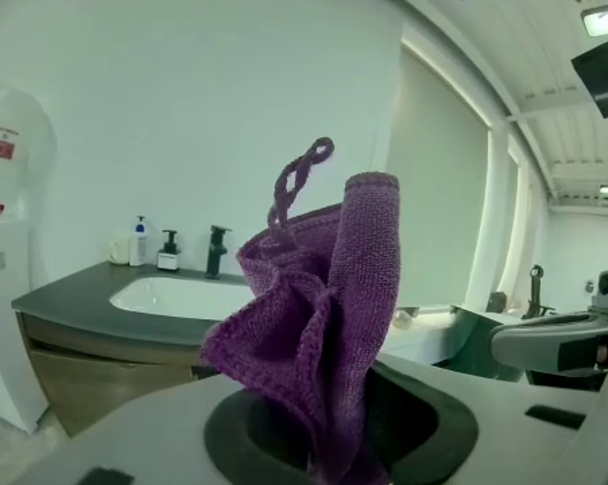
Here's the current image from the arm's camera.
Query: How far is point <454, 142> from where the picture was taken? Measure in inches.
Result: It's roughly 54.6 inches from the lens.
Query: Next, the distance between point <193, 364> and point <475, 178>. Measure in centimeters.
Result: It comes to 243.1 centimeters.
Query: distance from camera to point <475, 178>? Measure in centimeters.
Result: It's roughly 157.4 centimeters from the lens.
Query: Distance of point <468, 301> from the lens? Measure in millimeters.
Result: That's 1767 millimeters.
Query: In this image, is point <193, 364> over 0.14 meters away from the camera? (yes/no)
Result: yes
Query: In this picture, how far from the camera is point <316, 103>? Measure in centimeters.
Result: It's 82.9 centimeters away.
